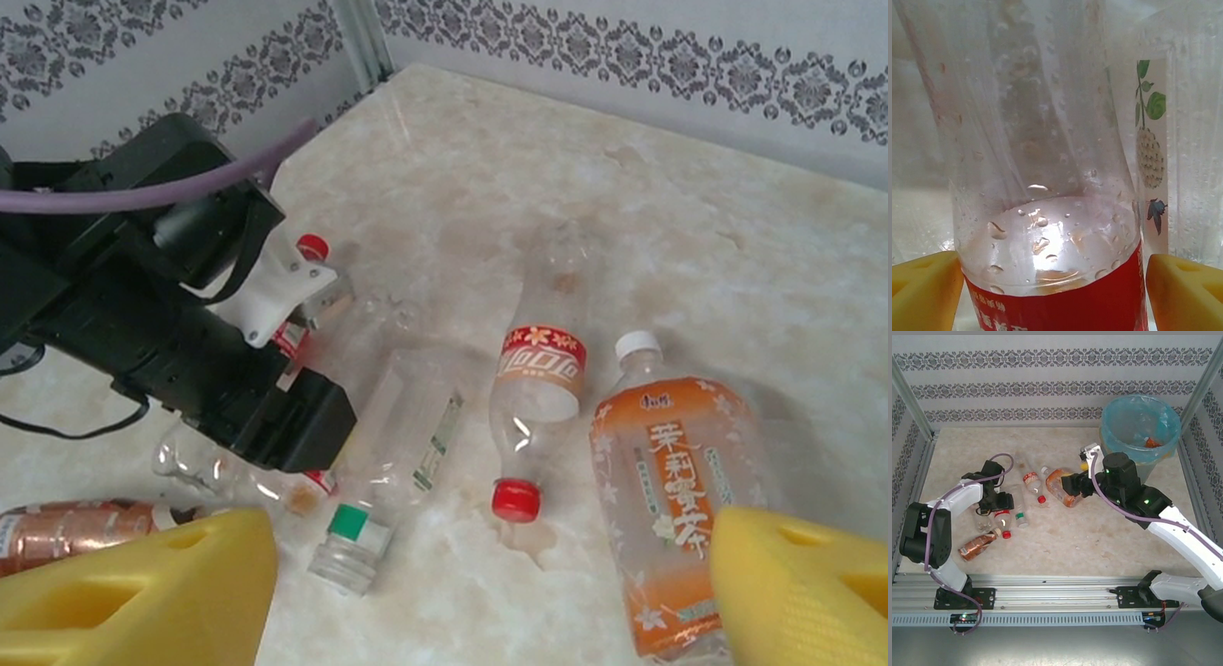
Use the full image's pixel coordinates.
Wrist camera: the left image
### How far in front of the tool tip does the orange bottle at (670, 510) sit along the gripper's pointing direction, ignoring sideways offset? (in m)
About 0.172 m, forward only.

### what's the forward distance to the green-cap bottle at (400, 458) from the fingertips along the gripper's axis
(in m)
0.254 m more.

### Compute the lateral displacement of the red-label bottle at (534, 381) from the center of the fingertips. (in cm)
Something like 3.1 cm to the right.

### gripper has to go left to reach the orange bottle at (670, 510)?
No.

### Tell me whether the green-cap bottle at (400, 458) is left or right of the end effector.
The answer is left.

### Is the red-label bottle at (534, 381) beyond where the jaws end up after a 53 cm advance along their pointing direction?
No.

